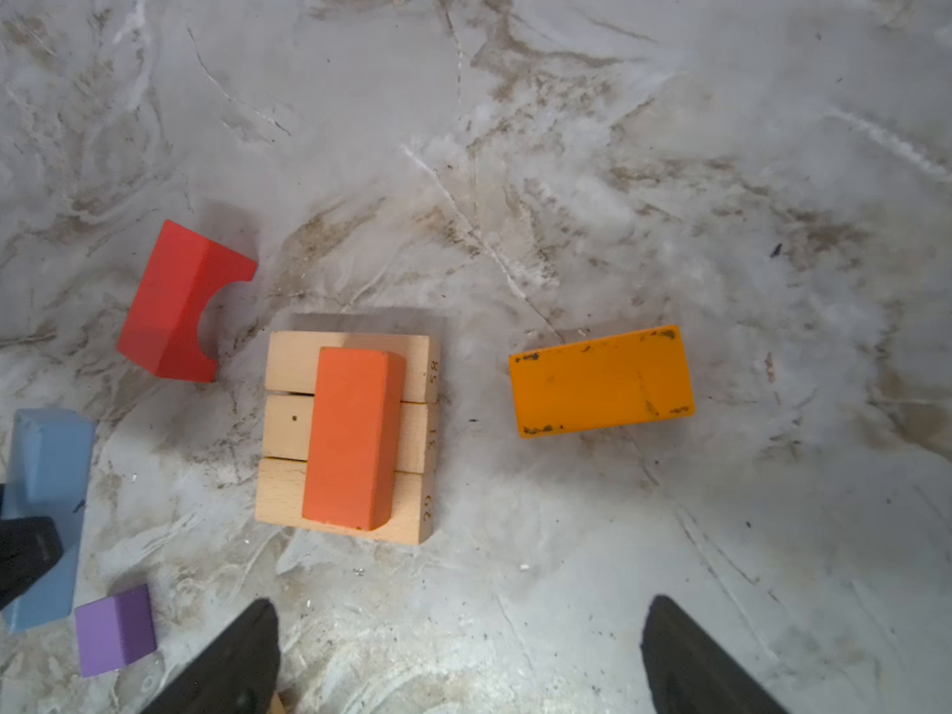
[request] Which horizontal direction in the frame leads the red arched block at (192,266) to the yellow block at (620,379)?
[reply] right
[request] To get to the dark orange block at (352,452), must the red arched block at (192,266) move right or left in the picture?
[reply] right
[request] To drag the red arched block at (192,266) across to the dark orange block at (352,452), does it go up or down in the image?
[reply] down
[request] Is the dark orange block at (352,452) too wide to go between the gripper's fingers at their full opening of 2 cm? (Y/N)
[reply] Y
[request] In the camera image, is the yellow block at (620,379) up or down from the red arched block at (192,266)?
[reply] down
